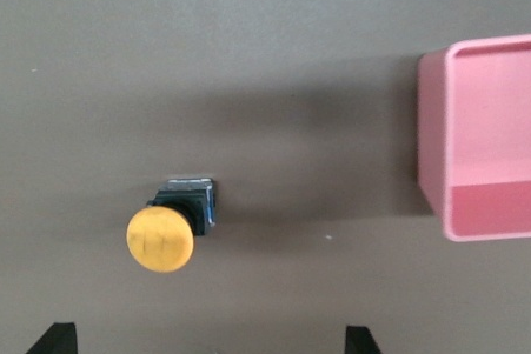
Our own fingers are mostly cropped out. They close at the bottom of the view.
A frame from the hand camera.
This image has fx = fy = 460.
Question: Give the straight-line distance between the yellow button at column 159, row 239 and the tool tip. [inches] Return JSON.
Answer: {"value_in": 3.8}

